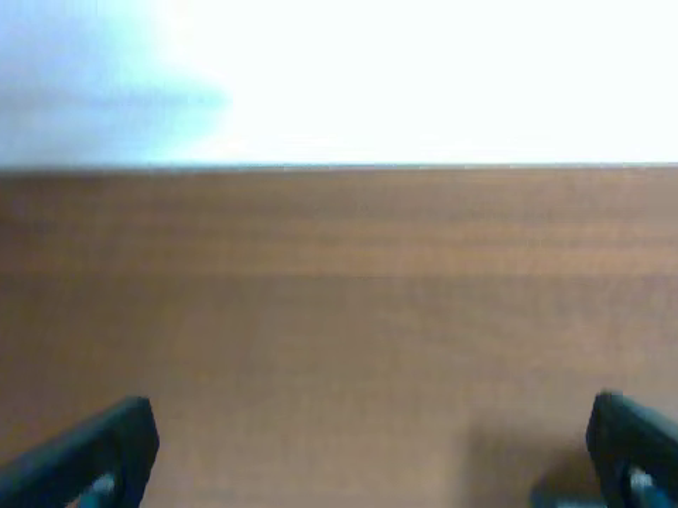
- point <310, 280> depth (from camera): 53.9 cm
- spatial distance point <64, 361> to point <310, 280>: 29.1 cm
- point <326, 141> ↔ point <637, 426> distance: 51.9 cm
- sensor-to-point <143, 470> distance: 9.4 cm
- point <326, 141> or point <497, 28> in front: Point <497, 28>
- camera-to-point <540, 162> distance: 55.8 cm
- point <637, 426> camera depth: 7.4 cm
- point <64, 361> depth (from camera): 54.1 cm
